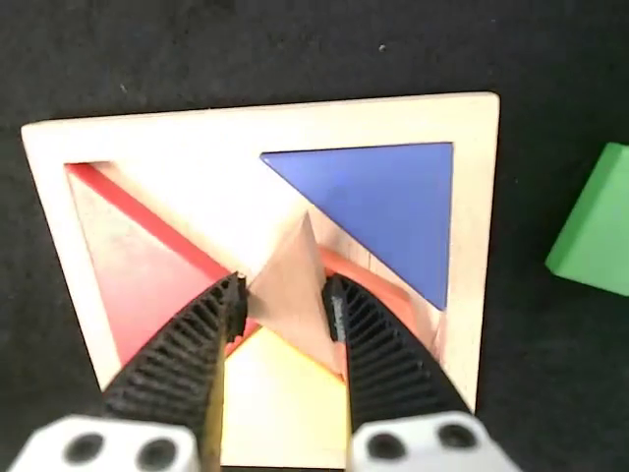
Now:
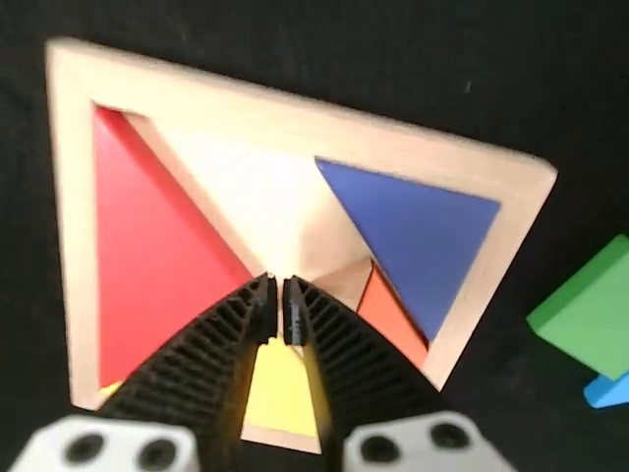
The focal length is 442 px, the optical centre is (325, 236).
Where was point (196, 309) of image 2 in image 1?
hidden
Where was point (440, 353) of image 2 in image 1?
[460, 324]
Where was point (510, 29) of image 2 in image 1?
out of view
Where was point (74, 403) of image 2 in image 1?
hidden
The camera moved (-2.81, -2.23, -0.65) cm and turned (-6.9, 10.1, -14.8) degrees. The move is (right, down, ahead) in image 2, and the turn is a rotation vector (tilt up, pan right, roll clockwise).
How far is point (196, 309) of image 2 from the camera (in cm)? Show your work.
Same point in image 1: hidden, so can't triangulate
Depth by eye ≈ 14.1 cm
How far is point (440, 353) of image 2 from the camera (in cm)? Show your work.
Same point in image 1: (460, 324)
Lens distortion: small
Corrected for the turn = (460, 324) rotated by (6.9, -10.1, 14.8) degrees = (359, 288)
Disparity in x = 359 - 440 = -81 px
Pixels from centre = 359 - 325 = 34 px
Depth = (focal length * move right - pixels from centre * move ahead) / disparity = (442 * (-2.81) - 34 * (-0.65)) / (-81) = (-1242.02 - (-22.1)) / (-81) = -1219.92 / (-81) = 15.1 cm
